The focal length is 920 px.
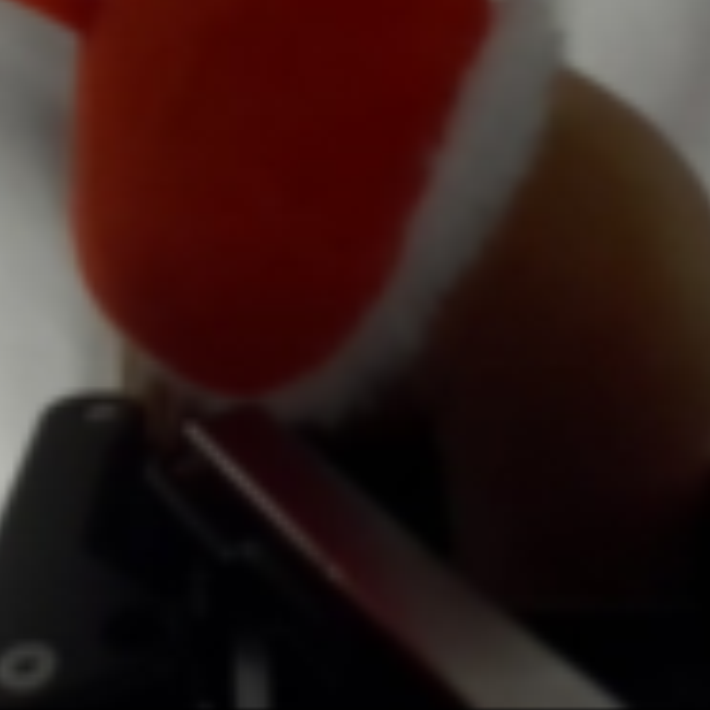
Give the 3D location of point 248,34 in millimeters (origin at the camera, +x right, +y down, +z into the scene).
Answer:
(-14, -43, 118)

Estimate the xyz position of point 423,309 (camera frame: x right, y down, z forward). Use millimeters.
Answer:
(8, -6, 111)

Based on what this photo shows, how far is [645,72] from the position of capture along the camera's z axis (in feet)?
0.57

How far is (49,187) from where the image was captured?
17.3cm

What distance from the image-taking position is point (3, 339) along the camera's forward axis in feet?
0.61

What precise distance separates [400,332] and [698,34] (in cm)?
10.3

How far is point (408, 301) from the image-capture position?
4.40 inches

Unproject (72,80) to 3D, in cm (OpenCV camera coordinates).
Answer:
(-5.3, -5.1, 16.5)

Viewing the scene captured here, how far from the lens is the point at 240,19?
119mm

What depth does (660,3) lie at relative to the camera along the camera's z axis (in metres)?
0.17

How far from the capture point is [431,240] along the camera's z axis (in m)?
0.11

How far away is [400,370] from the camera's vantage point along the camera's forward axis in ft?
0.36

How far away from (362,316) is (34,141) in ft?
0.30

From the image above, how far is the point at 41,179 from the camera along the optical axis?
172 mm
